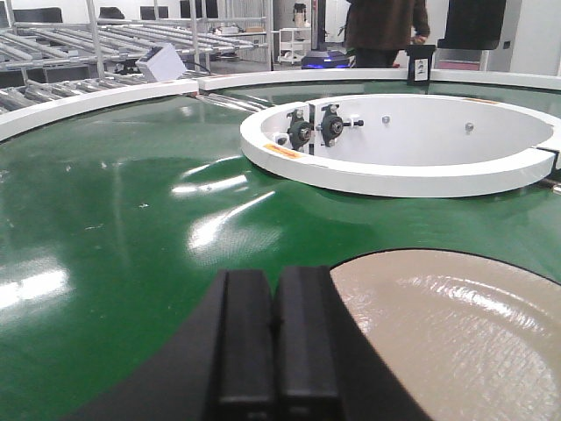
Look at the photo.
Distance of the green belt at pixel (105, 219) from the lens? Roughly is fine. 54 centimeters
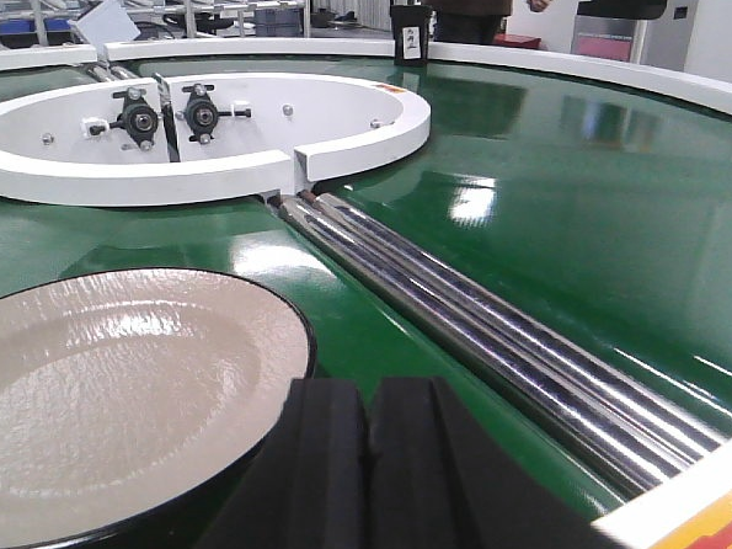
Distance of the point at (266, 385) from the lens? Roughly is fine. 31 centimeters
